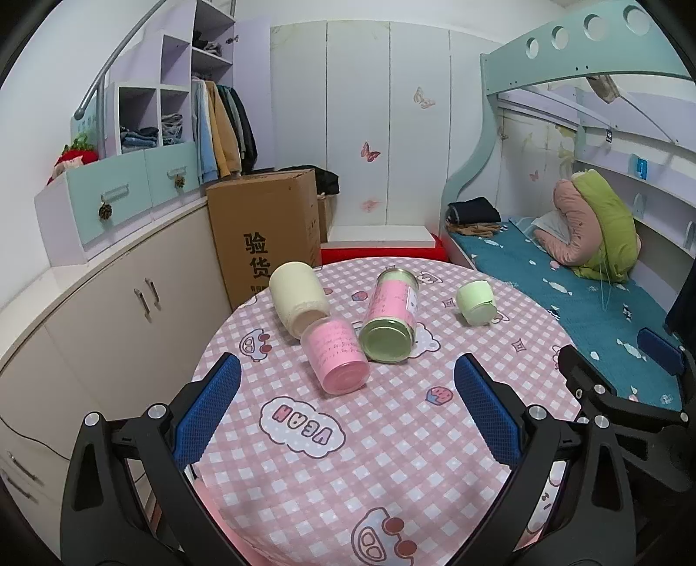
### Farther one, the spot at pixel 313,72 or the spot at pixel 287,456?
The spot at pixel 313,72

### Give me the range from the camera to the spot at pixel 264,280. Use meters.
About 1.20 m

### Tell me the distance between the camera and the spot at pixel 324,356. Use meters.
About 0.27 m

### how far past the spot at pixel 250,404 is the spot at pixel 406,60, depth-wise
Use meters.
About 0.94 m

